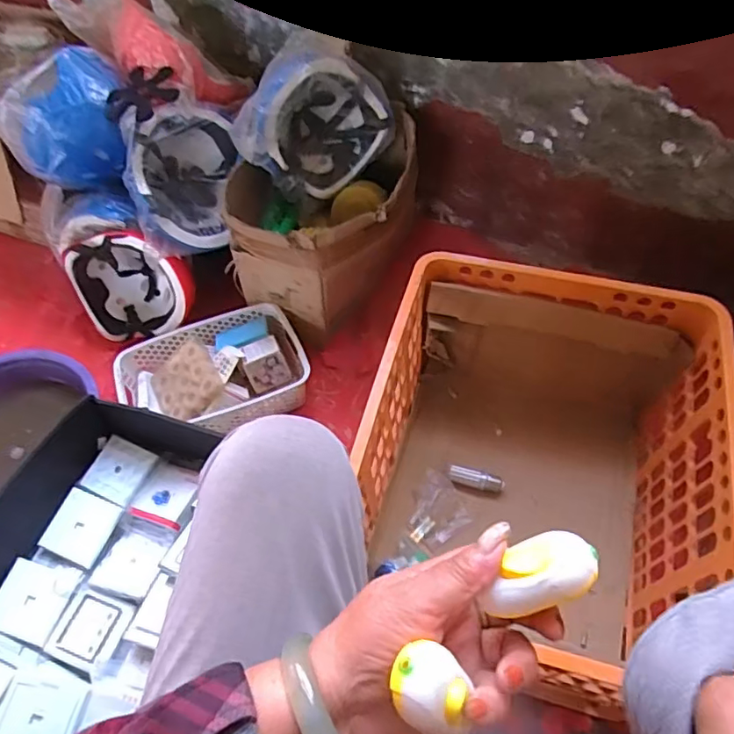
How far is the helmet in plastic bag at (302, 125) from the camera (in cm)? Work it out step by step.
Edges: (361, 65), (273, 182)
Physical size ≈ 23.9 cm
Apparent size = √((361 - 273)² + (182 - 65)²) = 146 px
Focal length ≈ 550 px
Distance from the camera = focal length · physical size / apparent size = 550 · 23.9 / 146 = 90.0 cm
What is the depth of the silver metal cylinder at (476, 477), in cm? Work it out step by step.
Edges: (447, 472), (504, 486)
Physical size ≈ 9.1 cm
Apparent size = √((504 - 447)² + (486 - 472)²) = 59 px
Distance from the camera = focal length · physical size / apparent size = 550 · 9.1 / 59 = 84.8 cm
